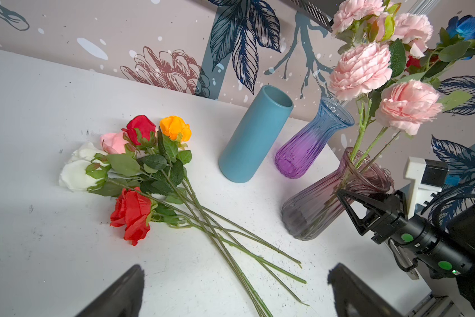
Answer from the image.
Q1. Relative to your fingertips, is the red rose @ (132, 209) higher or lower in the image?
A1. higher

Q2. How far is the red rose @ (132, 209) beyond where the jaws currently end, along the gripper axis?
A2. 16.7 cm

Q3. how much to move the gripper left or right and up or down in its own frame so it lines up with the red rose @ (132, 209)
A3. left 15.4 cm, down 9.6 cm

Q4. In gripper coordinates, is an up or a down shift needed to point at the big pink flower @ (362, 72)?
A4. up

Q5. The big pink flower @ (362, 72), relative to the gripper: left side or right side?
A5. right

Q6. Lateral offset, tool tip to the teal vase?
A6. right 5.3 cm

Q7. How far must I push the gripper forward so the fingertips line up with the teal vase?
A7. 30.3 cm

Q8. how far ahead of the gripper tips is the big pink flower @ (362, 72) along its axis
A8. 19.1 cm

